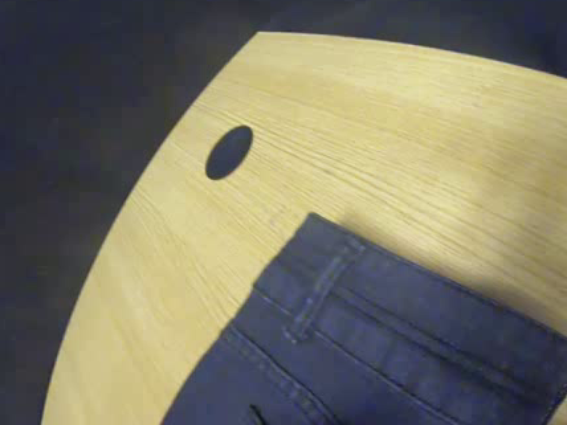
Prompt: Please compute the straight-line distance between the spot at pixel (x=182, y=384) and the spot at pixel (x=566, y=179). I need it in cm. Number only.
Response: 27.7

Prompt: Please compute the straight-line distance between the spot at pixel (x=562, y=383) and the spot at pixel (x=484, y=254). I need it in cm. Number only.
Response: 7.6

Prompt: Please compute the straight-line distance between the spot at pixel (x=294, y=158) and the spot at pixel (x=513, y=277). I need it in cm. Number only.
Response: 18.2

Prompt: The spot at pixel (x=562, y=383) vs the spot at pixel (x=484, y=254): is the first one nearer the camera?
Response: Yes

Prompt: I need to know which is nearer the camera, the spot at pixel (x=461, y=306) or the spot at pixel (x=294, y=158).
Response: spot at pixel (x=461, y=306)

